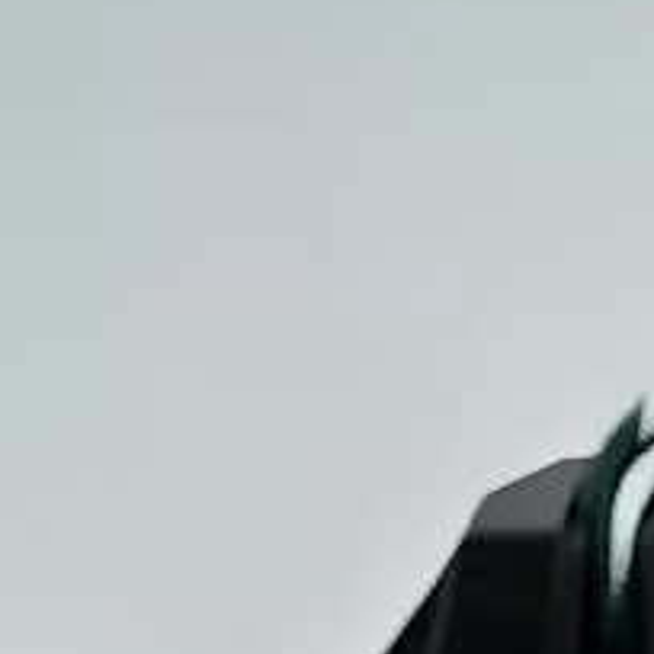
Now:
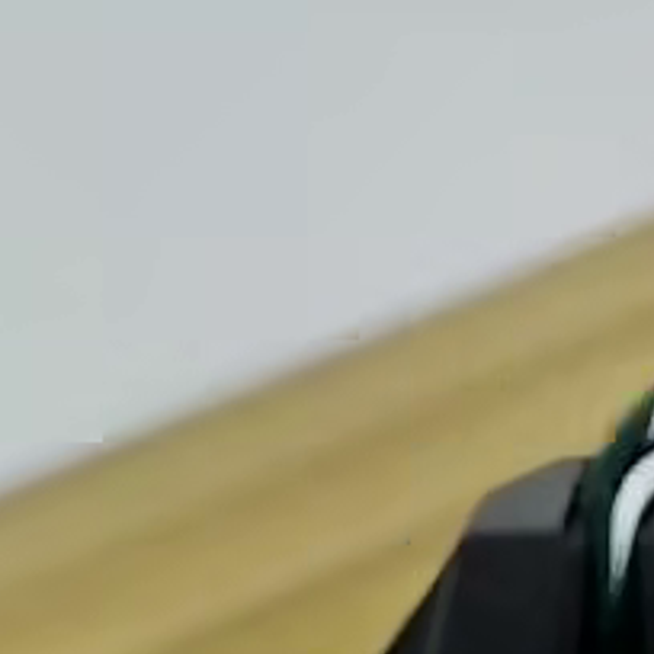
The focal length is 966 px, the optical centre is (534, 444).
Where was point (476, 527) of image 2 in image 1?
on the gripper
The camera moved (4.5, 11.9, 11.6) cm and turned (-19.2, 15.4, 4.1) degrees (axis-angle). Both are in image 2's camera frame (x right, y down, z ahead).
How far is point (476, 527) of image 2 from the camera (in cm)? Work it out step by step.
Match in image 1: it moves with the camera, so can't triangulate
Depth by eye ≈ 8.1 cm
